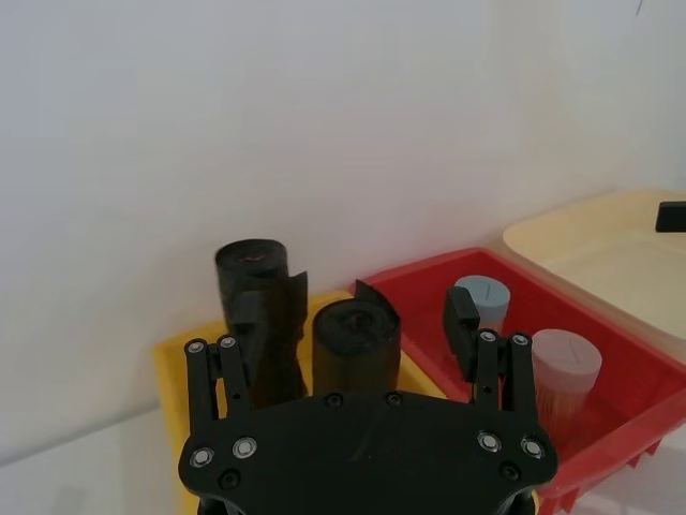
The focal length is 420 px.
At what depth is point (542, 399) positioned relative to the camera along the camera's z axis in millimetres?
323

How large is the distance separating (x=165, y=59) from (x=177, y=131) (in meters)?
0.05

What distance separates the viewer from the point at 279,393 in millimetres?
304

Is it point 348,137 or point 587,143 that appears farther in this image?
point 587,143

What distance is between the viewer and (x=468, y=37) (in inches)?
15.21

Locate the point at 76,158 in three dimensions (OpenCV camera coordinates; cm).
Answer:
(-17.3, -6.5, 27.2)

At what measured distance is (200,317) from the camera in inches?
14.57

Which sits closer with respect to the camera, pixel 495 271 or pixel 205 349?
pixel 205 349

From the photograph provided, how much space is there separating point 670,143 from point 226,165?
705 millimetres

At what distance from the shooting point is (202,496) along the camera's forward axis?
0.347 ft

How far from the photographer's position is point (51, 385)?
0.33 meters

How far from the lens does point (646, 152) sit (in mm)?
636

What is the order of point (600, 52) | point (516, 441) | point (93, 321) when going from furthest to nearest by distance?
1. point (600, 52)
2. point (93, 321)
3. point (516, 441)

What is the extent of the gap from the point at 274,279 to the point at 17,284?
0.18 m

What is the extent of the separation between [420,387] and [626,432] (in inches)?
5.32

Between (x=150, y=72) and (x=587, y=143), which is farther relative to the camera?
(x=587, y=143)

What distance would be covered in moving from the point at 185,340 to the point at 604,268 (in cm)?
56.5

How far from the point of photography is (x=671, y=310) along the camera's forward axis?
1.703 feet

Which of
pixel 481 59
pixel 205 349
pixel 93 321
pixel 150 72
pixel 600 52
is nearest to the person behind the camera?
pixel 205 349

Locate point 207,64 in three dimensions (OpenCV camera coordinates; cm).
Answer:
(-9.1, -13.1, 28.3)

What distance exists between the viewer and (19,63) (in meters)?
0.24

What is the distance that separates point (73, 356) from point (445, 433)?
0.32m

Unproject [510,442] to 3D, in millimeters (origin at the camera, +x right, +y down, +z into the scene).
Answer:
(45, 49, 111)
